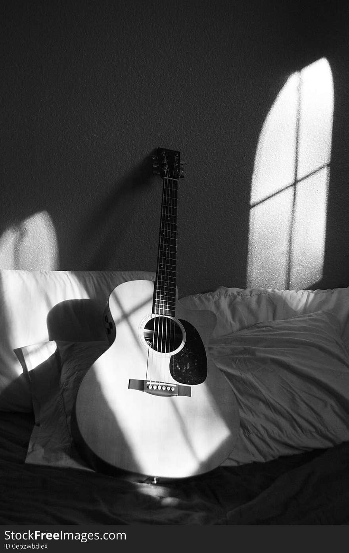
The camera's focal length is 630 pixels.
Operator: If you measured straight from the guitar bridge at (x=159, y=388) to the acoustic guitar at (x=156, y=374) with a ruler, what would you get?
Options: 0.01m | 0.05m | 0.02m
Robot: 0.05m
Operator: Check whether the distance from the camera to the guitar neck at (x=167, y=253) exceeds 5m.
Options: Yes | No
Robot: No
Operator: Depth check: which is nearer the camera, the acoustic guitar at (x=156, y=374) or the spot at (x=294, y=91)?
Options: the spot at (x=294, y=91) | the acoustic guitar at (x=156, y=374)
Robot: the acoustic guitar at (x=156, y=374)
Operator: I need to know which is nearer the camera, the spot at (x=3, y=84) or the white pillow at (x=58, y=401).
Options: the white pillow at (x=58, y=401) | the spot at (x=3, y=84)
Robot: the white pillow at (x=58, y=401)
